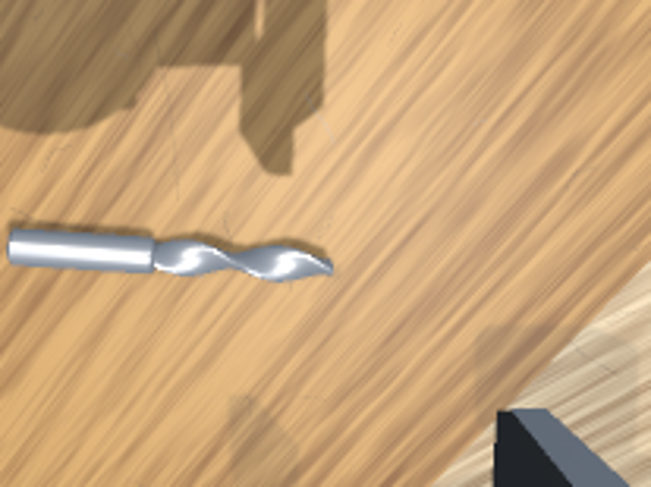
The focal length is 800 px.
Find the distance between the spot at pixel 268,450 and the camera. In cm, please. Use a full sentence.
Judging by eye, the spot at pixel 268,450 is 22.6 cm from the camera.

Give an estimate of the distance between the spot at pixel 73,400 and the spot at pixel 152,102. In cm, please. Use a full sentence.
The spot at pixel 73,400 and the spot at pixel 152,102 sit about 8.5 cm from each other.

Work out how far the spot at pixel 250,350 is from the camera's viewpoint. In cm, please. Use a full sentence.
The spot at pixel 250,350 lies at roughly 21.5 cm from the camera.

